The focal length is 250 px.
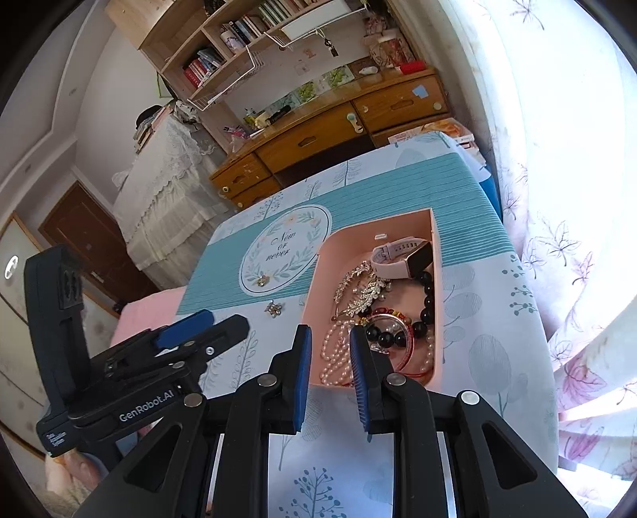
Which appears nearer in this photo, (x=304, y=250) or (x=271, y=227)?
(x=304, y=250)

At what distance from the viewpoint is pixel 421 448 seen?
47 millimetres

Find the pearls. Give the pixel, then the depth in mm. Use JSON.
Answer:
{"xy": [335, 351], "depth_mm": 234}

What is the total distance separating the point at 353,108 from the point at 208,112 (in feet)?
3.04

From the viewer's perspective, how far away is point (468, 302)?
0.645 feet

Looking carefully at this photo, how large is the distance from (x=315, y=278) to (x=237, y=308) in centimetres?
19.0

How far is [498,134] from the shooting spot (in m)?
0.35

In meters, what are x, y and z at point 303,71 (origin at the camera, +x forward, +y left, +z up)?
(1.013, 0.144, 1.136)

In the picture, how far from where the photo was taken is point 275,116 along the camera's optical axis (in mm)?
1146

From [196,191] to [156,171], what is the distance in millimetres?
410

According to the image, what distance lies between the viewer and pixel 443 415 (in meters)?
0.06

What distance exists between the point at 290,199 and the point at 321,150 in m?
0.53

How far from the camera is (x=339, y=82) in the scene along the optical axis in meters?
1.05

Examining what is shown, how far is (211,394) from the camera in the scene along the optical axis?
29.1 cm

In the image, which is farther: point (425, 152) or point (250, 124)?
point (250, 124)

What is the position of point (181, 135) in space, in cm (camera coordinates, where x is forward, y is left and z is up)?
(102.0, 82.6, 77.6)

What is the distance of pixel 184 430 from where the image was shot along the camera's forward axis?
2.00 inches

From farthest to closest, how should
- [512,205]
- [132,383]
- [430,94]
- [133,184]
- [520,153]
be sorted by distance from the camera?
[133,184]
[430,94]
[512,205]
[520,153]
[132,383]
